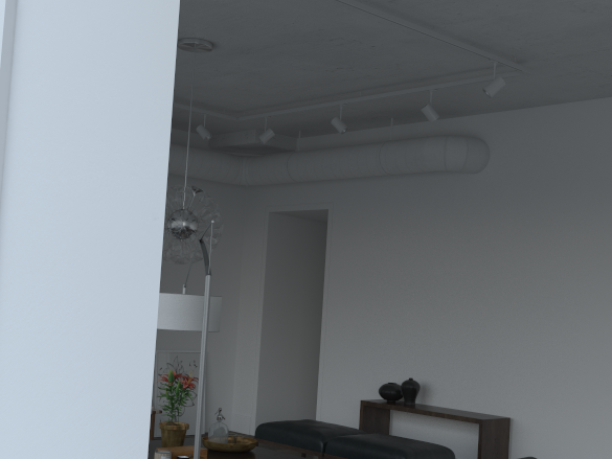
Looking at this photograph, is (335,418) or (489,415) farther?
(335,418)

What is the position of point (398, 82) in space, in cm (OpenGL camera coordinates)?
(72, 115, -725)

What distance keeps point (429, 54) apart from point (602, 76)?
1323 millimetres

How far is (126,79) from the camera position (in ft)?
6.00

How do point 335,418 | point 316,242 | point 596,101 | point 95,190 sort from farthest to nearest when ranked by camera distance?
point 316,242 > point 335,418 > point 596,101 > point 95,190

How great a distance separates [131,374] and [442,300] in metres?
6.69

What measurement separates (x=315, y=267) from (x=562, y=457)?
416 centimetres

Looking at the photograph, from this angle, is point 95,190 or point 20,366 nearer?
point 20,366

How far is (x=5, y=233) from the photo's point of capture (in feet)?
5.43

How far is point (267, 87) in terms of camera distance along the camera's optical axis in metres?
7.72

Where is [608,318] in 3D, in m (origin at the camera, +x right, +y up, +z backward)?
(2.34, -0.69, -7.10)

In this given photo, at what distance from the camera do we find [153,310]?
6.11 ft

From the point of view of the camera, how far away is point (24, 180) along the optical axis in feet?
5.52

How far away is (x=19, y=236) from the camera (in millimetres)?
1673

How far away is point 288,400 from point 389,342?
2105 mm

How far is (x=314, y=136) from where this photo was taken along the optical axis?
9.79 meters

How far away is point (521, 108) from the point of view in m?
7.87

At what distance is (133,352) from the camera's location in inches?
71.9

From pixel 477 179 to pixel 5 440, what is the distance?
6876mm

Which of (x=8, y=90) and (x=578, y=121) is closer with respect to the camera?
(x=8, y=90)

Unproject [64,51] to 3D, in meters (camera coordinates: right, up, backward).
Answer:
(-0.45, 0.33, -1.74)

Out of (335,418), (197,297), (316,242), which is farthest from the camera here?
(316,242)

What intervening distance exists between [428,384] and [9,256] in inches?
275
